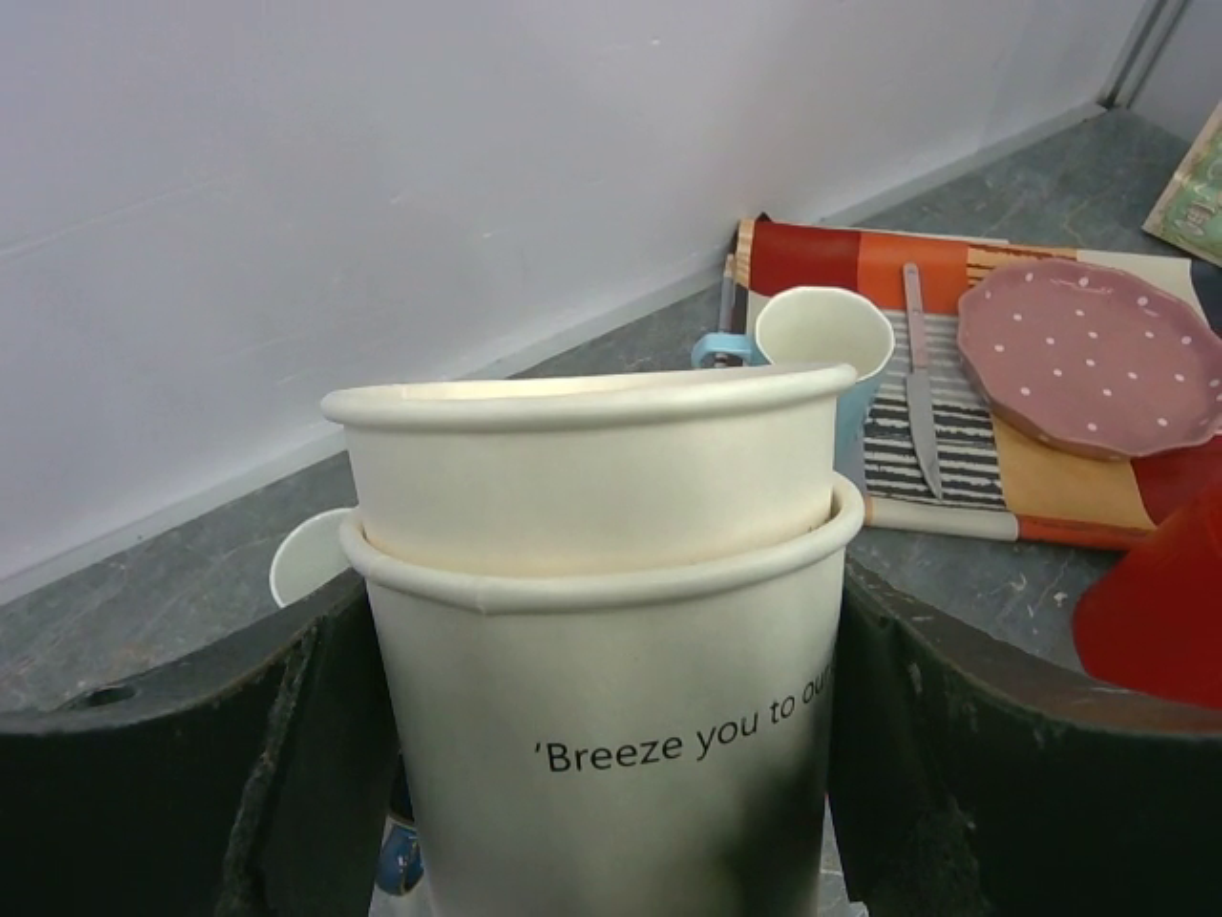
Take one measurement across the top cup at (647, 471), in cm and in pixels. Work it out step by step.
Real size ≈ 6.1 cm
Endpoints: (355, 486), (830, 463)
Size in the image = √((830 − 355)² + (486 − 463)²) = 476 px
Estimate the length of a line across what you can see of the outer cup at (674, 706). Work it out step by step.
Real size ≈ 6.0 cm
Endpoints: (399, 725), (829, 696)
Size in the image = √((829 − 399)² + (725 − 696)²) = 431 px
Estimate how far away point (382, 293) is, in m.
0.515
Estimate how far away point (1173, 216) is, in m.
0.632
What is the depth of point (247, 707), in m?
0.076
